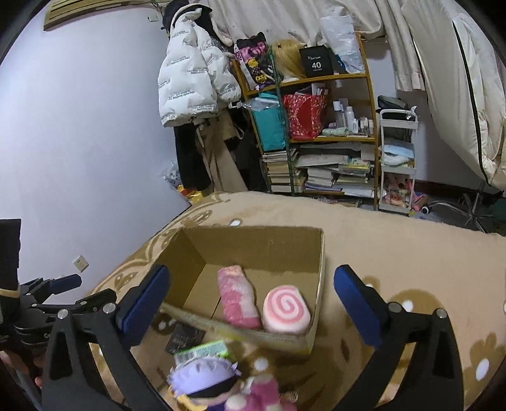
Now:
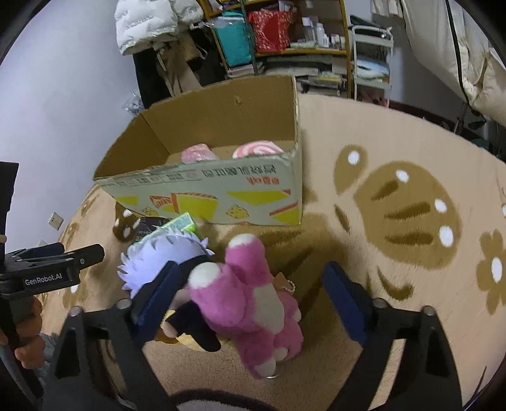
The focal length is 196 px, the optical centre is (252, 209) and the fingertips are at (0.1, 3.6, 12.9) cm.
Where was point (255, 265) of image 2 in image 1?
[269, 395]
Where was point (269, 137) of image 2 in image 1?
[296, 270]
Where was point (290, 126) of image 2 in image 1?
[315, 266]
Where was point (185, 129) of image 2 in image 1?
[222, 250]
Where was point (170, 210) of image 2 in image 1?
[206, 327]
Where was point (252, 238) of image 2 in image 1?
[270, 378]
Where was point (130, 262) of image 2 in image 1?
[178, 375]
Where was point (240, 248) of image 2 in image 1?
[261, 385]
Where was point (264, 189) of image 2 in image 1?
[284, 344]
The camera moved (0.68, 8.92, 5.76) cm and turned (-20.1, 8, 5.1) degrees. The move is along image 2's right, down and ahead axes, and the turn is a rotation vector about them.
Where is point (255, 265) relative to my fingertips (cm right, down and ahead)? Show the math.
Match in image 1: (269, 395)
Lens distortion: too large to triangulate
Depth ≈ 12.3 cm
Right of the camera = (x - centre x) × depth / focal length = (255 - 252) × 12.3 / 196 = 0.2 cm
Down from the camera = (y - centre y) × depth / focal length = (265 - 209) × 12.3 / 196 = 3.5 cm
Offset = (right, down, depth) - fingertips = (0.2, 3.5, 12.3) - (0.1, 3.6, 12.9) = (0.1, -0.1, -0.6) cm
Between the fingers? yes
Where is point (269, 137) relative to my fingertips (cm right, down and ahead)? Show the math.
Match in image 1: (296, 270)
Lens distortion: too large to triangulate
Depth ≈ 27.8 cm
Right of the camera ≈ 2.6 cm
Down from the camera ≈ -10.8 cm
Offset = (right, down, depth) - fingertips = (2.6, -10.8, 27.8) - (0.1, 3.6, 12.9) = (2.5, -14.4, 14.9) cm
Between the fingers? no
